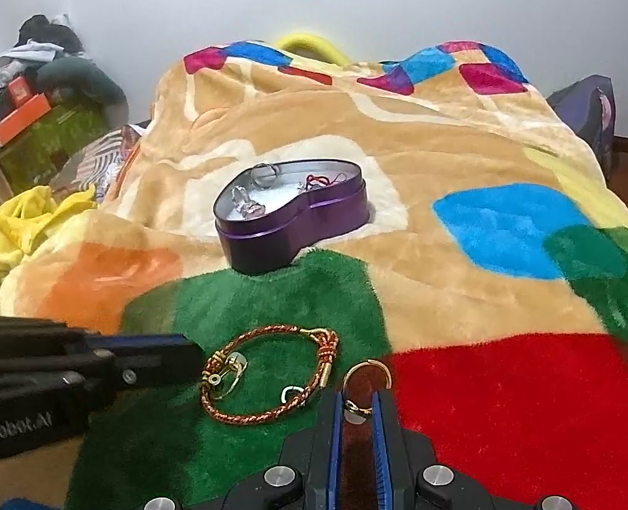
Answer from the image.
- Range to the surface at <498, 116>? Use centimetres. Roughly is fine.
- It's roughly 54 cm from the lens.
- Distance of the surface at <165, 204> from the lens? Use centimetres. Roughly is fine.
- Depth: 33 cm.
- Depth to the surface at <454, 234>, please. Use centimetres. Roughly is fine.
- Estimated at 22 cm.
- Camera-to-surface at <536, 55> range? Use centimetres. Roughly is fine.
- It's 119 cm away.
